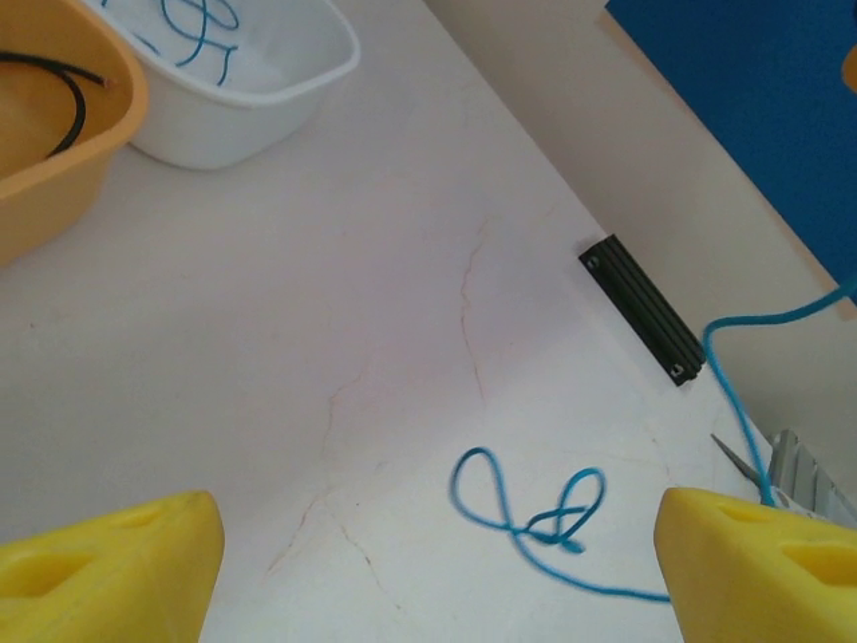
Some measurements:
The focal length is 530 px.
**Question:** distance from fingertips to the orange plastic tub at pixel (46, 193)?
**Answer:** 17.1 centimeters away.

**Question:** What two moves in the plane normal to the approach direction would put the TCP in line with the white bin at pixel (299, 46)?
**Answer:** 9.1 centimeters to the left and 8.6 centimeters up, roughly.

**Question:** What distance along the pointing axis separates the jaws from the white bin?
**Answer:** 32.4 centimeters in the pointing direction.

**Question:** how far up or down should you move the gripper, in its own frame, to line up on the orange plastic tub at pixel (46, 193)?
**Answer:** In the gripper's frame, the vertical correction needed to align with the orange plastic tub at pixel (46, 193) is 3.5 centimeters up.

